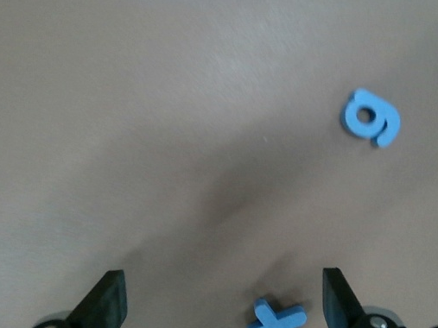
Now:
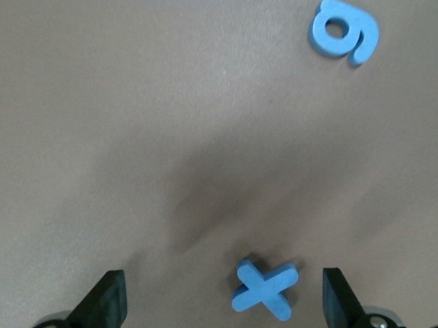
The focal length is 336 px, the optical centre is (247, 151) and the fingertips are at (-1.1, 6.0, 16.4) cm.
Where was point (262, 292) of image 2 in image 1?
out of view
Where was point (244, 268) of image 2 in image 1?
[261, 307]
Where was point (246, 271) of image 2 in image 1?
[263, 310]
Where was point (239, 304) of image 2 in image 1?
out of view
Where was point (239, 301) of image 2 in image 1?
out of view
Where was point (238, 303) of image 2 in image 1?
out of view
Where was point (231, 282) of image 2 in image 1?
[248, 317]
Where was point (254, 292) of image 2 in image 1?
out of view
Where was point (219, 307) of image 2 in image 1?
out of view
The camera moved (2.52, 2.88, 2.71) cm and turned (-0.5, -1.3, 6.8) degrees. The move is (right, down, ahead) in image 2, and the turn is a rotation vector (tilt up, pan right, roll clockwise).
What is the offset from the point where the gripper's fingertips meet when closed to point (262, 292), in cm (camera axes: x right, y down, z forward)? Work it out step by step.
In image 1: out of view, so can't triangulate
Depth by eye ≈ 17.0 cm
Right of the camera = (x - centre x) · depth / focal length = (262 - 247) · 17.0 / 336 = 0.8 cm
Down from the camera = (y - centre y) · depth / focal length = (292 - 151) · 17.0 / 336 = 7.1 cm
Offset = (right, down, depth) - fingertips = (0.8, 7.1, 17.0) - (-1.1, 6.0, 16.4) = (1.9, 1.1, 0.6) cm
Between the fingers? maybe
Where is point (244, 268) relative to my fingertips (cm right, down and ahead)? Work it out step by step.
In image 1: (261, 307)
Lens distortion: small
Corrected for the turn = (261, 307) rotated by (0.5, 1.3, -6.8) degrees = (287, 301)
Parallax in x = 287 - 244 = 43 px
Pixels from centre = 287 - 247 = 40 px
Depth = (focal length · move right - pixels from centre · move ahead) / parallax = (336 · 2.52 - 40 · 2.71) / 43 = (846.72 - 108.4) / 43 = 738.32 / 43 = 17.2 cm
Right of the camera = (x - centre x) · depth / focal length = (244 - 247) · 17.2 / 336 = -0.2 cm
Down from the camera = (y - centre y) · depth / focal length = (268 - 151) · 17.2 / 336 = 6.0 cm
Offset = (right, down, depth) - fingertips = (-0.2, 6.0, 17.2) - (-1.1, 6.0, 16.4) = (0.9, 0.0, 0.8) cm
Between the fingers? maybe
